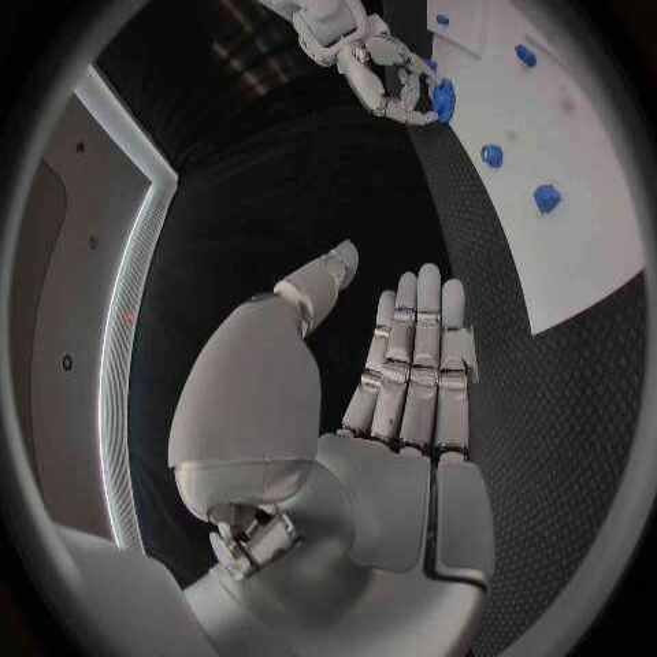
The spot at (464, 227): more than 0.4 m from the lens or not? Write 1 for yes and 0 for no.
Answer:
0
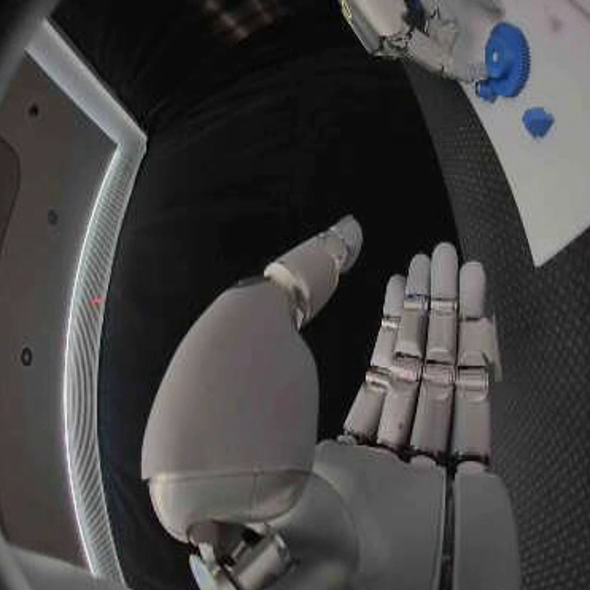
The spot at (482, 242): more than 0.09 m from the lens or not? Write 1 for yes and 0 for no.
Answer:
1
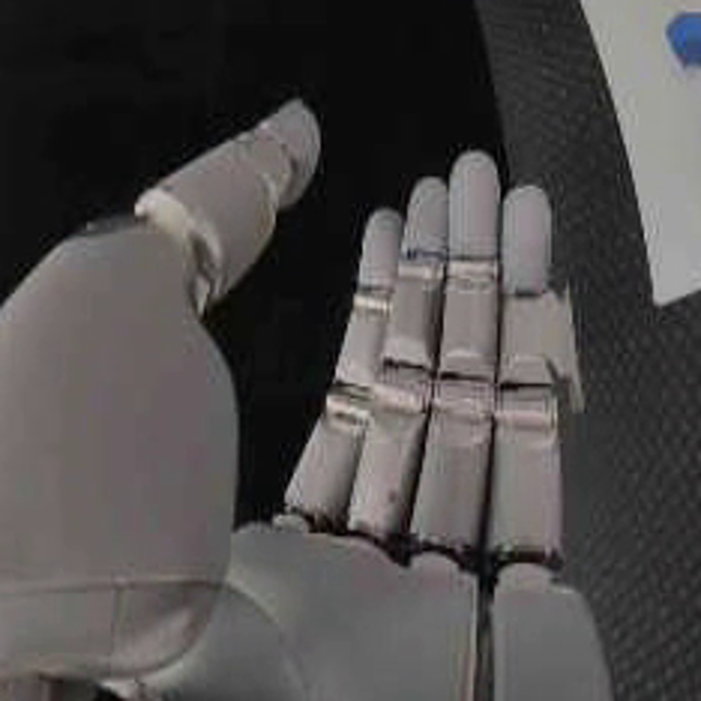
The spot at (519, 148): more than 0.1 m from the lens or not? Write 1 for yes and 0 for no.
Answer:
1
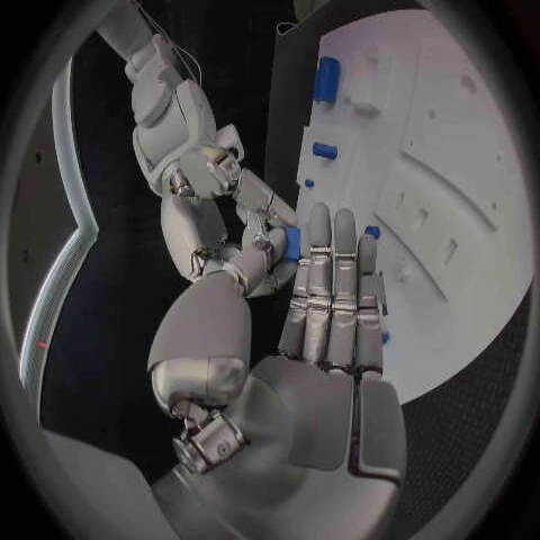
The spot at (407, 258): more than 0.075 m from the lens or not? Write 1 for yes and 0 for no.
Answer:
1
